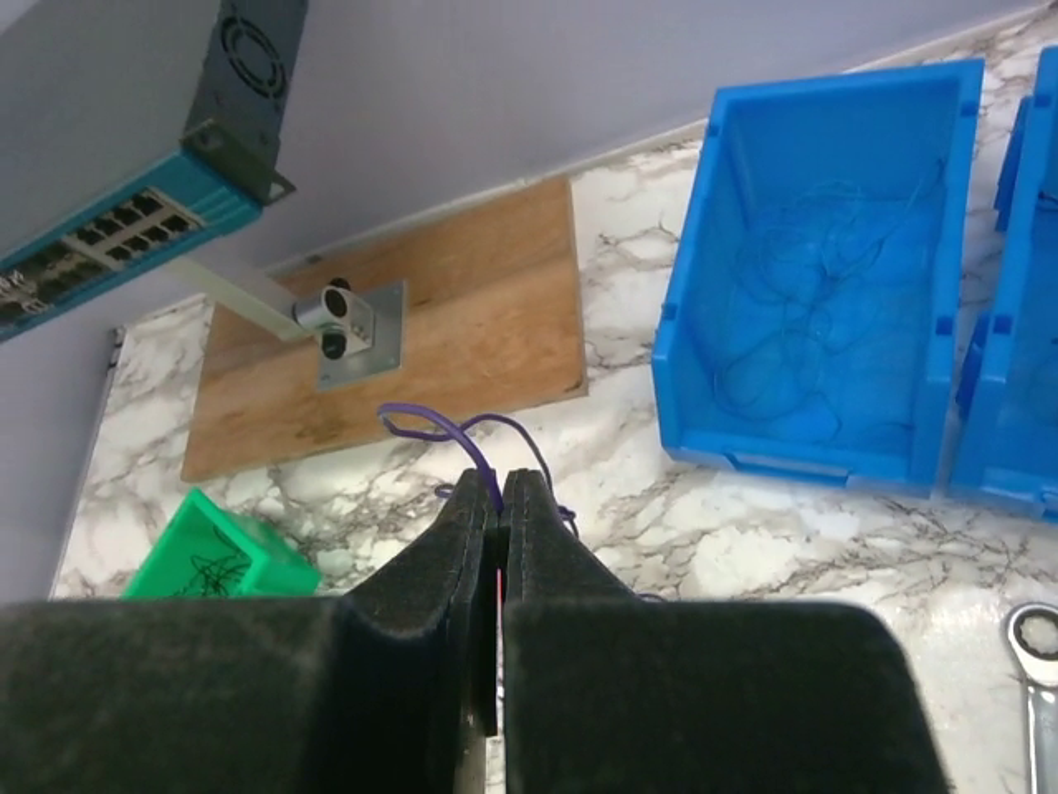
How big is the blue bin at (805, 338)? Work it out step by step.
Real span ≈ 24.7 cm
Edge pixels: (791, 477), (831, 77)
Span in the image = sqrt((831 - 791)^2 + (477 - 77)^2) = 402 px
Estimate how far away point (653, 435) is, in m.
0.477
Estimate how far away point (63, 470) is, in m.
0.788
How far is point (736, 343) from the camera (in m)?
0.472
